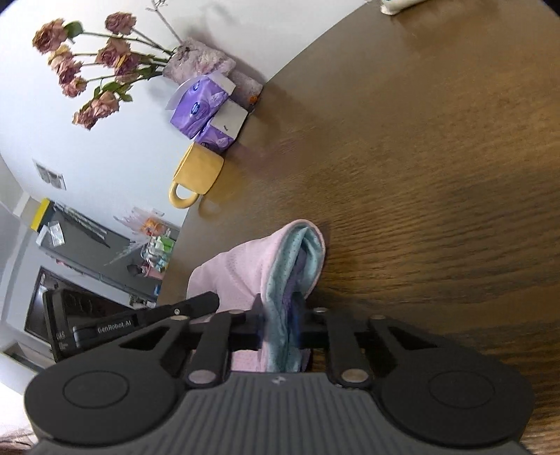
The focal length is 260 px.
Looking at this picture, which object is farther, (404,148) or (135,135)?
(135,135)

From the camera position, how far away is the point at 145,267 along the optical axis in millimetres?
2338

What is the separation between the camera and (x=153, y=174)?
1.212 m

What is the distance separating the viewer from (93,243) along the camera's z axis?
2.325m

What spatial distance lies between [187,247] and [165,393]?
1.509 feet

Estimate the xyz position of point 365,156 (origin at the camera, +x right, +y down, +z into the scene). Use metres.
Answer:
(0.065, -0.059, 0.182)

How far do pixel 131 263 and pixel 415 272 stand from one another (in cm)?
282.9

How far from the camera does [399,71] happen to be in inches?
7.37

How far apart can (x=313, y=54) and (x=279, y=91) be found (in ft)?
0.340

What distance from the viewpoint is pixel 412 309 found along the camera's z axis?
0.109 m

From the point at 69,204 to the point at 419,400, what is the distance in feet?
9.639

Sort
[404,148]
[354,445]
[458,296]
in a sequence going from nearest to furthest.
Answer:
[354,445] → [458,296] → [404,148]

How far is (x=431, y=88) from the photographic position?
0.488 ft

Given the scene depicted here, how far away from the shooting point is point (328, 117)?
0.835 ft

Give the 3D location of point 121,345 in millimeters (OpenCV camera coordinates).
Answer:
(-48, 34, 64)

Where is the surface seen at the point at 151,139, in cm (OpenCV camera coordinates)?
(-54.4, -41.0, 96.4)

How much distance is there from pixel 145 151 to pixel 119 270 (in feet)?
6.358

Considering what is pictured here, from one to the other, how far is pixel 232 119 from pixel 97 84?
652mm

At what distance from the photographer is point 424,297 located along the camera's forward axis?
10.7cm

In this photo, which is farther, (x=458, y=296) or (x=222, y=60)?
(x=222, y=60)

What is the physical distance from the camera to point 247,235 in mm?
286

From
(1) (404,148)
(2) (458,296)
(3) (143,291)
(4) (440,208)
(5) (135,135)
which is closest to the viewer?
(2) (458,296)

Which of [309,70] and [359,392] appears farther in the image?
[309,70]
